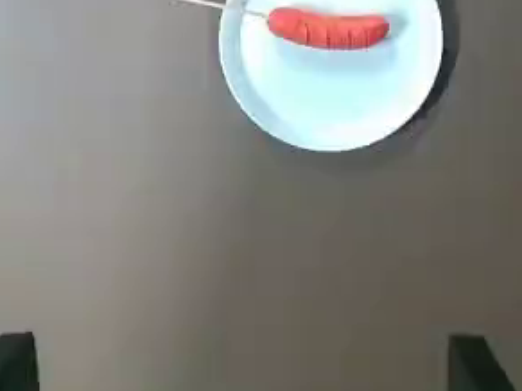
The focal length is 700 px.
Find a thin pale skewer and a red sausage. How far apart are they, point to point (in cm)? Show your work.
Thin pale skewer: pixel (194, 0), depth ≈ 59.0 cm
Red sausage: pixel (305, 27), depth ≈ 55.9 cm
Difference across the image ≈ 9.7 cm
Depth difference = 59.0 - 55.9 = 3.1 cm
Total distance = √(difference across the image² + depth difference²) = √(9.7² + 3.1²) = 10.2 cm
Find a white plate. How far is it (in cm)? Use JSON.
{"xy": [316, 99], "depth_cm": 59.7}
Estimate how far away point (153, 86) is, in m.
0.60
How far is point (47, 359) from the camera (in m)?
0.65
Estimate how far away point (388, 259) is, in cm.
62.0
